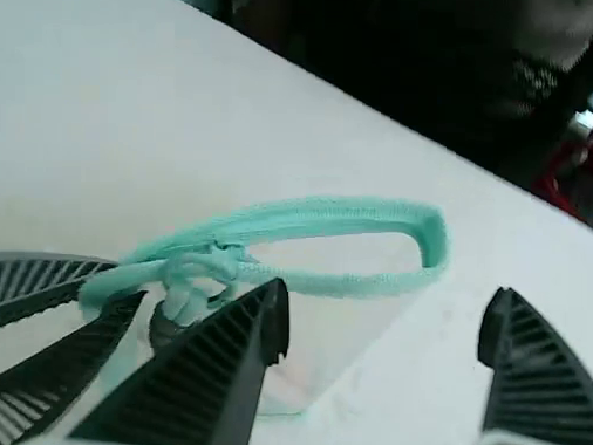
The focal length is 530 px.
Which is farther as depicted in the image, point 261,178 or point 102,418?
point 261,178

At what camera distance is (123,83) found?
462 mm

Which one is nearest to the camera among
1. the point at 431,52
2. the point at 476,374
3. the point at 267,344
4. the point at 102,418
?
the point at 102,418

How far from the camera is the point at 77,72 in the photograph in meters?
0.458

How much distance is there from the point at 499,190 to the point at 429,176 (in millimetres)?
69

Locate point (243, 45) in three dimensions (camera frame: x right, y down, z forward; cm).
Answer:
(-5.1, -17.0, 50.8)

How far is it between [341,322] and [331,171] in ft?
0.442

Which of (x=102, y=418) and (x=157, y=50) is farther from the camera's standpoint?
(x=157, y=50)

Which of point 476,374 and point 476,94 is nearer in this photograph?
point 476,374

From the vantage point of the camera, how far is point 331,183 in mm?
450

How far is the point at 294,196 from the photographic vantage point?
17.28 inches

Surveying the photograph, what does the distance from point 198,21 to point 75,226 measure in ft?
0.784

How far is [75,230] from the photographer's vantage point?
390 millimetres

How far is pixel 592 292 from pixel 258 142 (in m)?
0.315

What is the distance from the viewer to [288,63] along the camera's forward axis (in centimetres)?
50.7

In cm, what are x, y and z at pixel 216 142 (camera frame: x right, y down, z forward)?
(-6.8, -6.8, 45.0)

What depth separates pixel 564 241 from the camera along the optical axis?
46.6 centimetres

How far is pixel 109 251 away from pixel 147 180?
0.065 m

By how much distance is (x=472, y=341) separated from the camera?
0.401 metres

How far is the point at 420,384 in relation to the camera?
380 mm

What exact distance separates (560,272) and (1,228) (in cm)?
44.2

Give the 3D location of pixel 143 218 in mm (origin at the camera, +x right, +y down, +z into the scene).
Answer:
(-115, -3, 404)

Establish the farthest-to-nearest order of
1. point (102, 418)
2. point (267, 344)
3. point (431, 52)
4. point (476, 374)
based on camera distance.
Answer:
point (431, 52)
point (476, 374)
point (267, 344)
point (102, 418)
